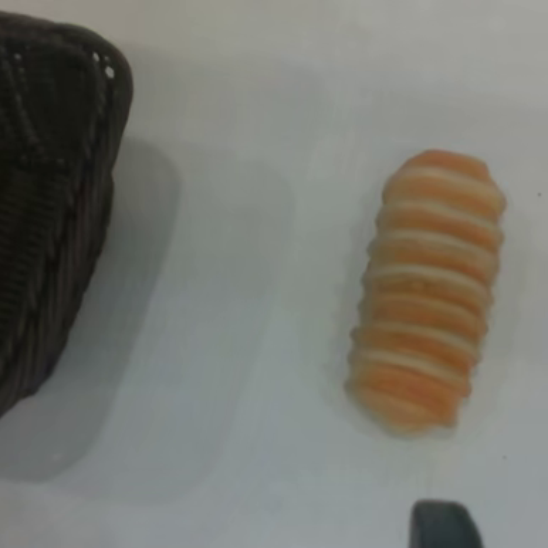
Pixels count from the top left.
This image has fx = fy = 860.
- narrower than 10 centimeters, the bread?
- yes
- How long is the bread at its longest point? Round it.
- 15 centimeters
